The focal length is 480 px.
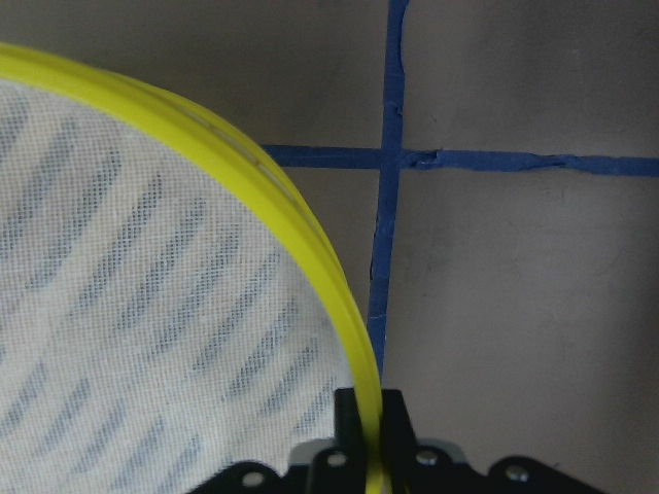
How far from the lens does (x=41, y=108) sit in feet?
0.457

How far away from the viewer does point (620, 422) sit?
29.6 centimetres

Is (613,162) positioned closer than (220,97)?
No

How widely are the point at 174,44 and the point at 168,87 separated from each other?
0.018m

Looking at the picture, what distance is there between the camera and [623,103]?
0.241m

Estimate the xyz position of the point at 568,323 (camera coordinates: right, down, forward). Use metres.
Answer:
(0.135, 0.043, 0.271)

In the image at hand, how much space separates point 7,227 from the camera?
15.0 cm

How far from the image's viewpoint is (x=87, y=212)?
151 mm

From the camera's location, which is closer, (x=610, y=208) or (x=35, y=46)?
(x=35, y=46)

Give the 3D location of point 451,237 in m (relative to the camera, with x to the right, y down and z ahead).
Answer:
(0.062, -0.006, 0.247)

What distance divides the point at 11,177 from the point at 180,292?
0.062 meters

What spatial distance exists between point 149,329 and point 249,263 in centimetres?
4.1

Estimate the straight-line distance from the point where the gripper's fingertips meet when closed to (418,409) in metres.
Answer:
0.124

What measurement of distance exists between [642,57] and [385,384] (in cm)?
21.3

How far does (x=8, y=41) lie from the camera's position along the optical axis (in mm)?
197

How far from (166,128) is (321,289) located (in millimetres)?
54

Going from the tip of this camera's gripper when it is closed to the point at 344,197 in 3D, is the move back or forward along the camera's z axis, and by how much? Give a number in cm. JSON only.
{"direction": "forward", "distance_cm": 7.4}

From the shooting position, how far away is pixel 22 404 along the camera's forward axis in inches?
6.43

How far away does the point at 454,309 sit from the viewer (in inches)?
10.20

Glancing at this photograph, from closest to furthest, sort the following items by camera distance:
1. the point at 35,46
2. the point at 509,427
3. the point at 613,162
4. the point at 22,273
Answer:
the point at 22,273
the point at 35,46
the point at 613,162
the point at 509,427

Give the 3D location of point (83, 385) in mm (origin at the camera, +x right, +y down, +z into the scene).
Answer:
(-84, 47, 163)

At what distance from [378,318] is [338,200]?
0.222ft

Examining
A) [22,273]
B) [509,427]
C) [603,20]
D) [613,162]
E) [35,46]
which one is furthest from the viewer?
[509,427]

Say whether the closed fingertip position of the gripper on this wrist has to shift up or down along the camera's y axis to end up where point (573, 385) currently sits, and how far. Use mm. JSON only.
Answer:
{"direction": "down", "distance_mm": 24}

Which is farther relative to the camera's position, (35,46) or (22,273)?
(35,46)

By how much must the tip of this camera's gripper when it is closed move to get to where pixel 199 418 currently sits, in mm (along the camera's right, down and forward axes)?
(-58, 2, 7)

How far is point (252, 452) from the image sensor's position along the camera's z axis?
0.173 meters
